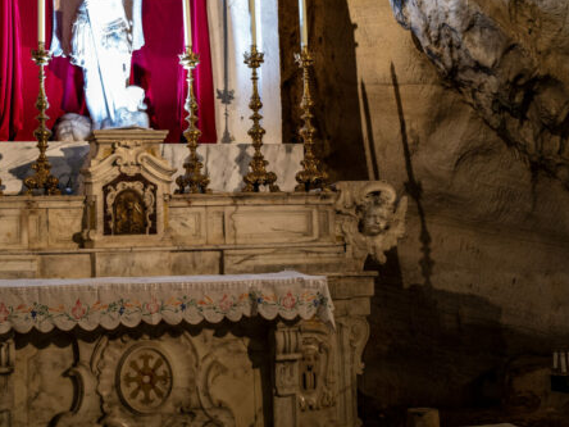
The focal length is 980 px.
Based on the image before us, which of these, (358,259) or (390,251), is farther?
(390,251)

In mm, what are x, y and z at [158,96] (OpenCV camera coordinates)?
(-1131, -1045, 8720)

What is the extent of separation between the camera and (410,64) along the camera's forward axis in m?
10.9

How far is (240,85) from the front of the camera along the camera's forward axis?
344 inches

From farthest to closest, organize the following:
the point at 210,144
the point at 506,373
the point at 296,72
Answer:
the point at 296,72
the point at 506,373
the point at 210,144

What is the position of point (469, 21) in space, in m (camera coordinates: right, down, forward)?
(1.74, -1.83, 9.48)

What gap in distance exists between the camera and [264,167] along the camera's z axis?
24.1 feet

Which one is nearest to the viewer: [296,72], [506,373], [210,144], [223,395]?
[223,395]

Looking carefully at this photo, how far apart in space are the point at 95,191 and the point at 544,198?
5478 mm

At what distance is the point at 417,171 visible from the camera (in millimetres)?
10703

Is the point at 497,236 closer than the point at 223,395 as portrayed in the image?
No

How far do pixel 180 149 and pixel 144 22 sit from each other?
5.37 feet

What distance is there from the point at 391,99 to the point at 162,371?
5.64 m

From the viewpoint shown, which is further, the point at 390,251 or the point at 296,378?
the point at 390,251

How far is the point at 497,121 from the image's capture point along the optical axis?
1016 centimetres

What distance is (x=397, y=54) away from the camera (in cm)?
1096

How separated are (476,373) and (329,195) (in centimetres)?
425

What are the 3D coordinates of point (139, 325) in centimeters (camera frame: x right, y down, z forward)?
(-90, 69, 603)

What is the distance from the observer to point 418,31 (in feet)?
33.3

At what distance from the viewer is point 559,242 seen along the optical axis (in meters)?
10.3

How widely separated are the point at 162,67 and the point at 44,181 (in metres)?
2.50

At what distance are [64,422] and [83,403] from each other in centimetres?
16

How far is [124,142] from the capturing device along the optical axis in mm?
6523
